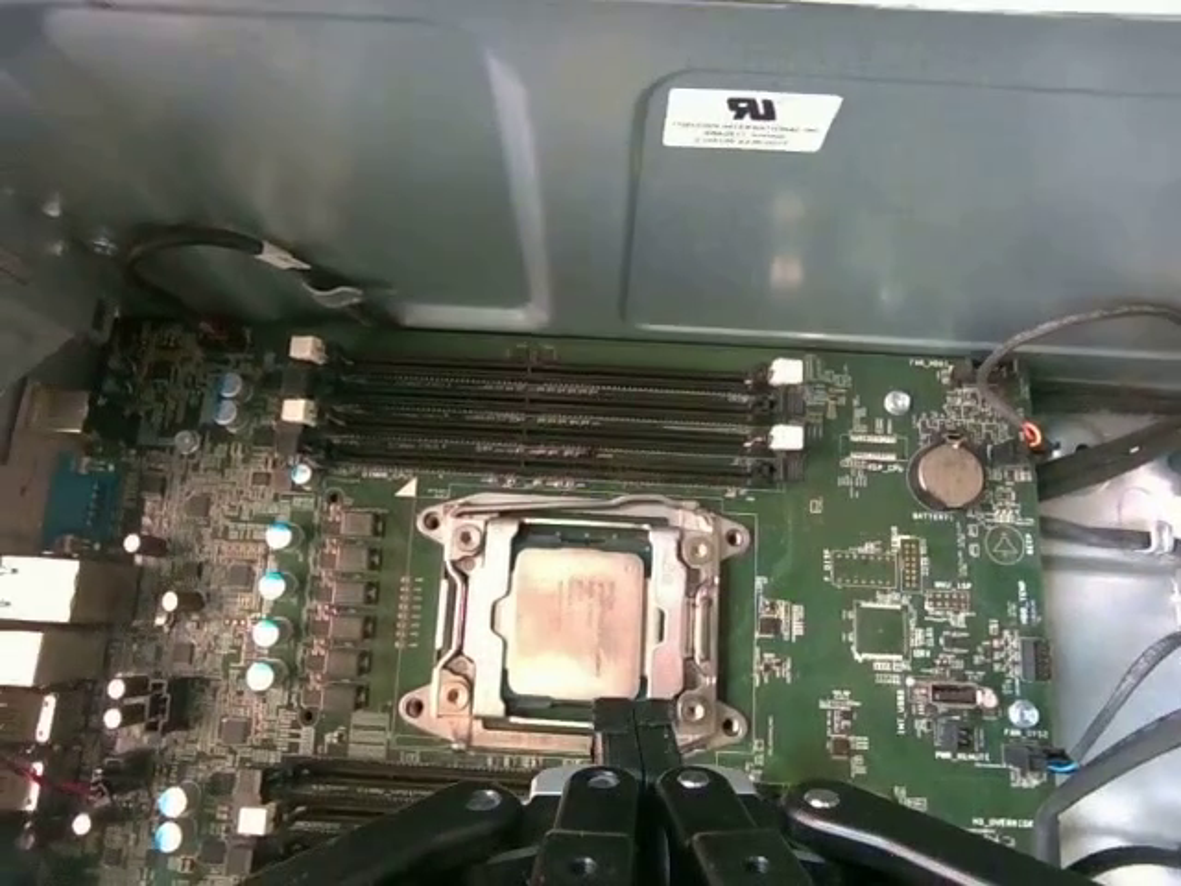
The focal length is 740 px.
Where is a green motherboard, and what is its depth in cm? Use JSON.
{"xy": [879, 659], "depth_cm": 22.0}
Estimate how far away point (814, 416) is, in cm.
23.5
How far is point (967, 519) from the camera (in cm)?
22.8
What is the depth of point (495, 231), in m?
0.182
